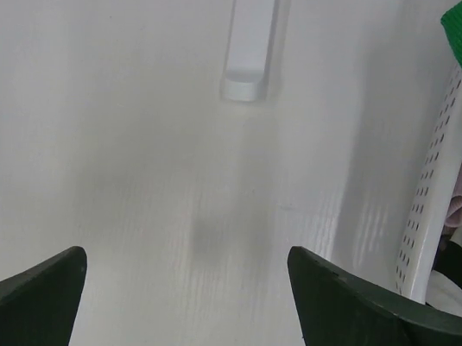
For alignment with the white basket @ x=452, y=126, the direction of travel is right.
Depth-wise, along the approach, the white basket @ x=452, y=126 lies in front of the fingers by 5.9 centimetres.
